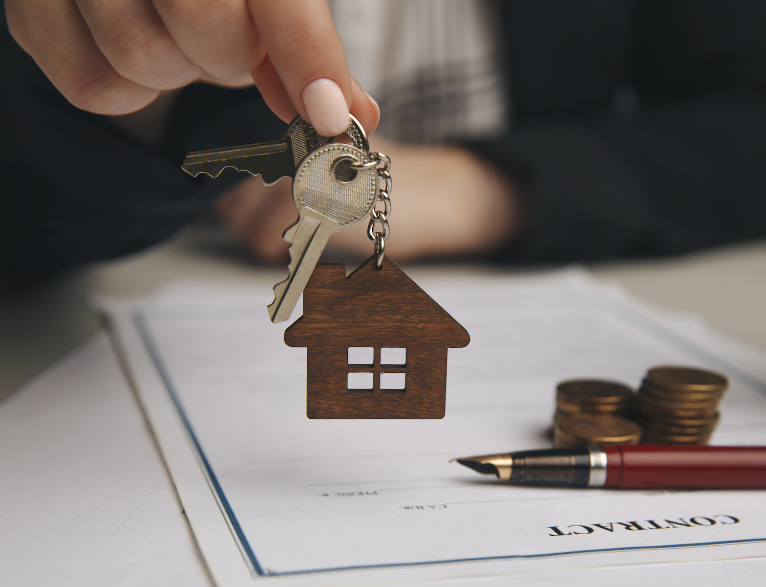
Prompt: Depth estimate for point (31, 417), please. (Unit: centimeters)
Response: 32.6

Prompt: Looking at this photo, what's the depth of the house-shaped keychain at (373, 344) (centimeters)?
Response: 27.8

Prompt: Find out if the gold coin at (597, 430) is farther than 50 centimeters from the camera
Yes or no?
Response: No.

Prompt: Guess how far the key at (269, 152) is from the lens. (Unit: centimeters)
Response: 27.4

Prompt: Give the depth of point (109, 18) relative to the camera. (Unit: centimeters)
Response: 27.2

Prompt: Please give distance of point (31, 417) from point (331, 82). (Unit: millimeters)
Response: 148

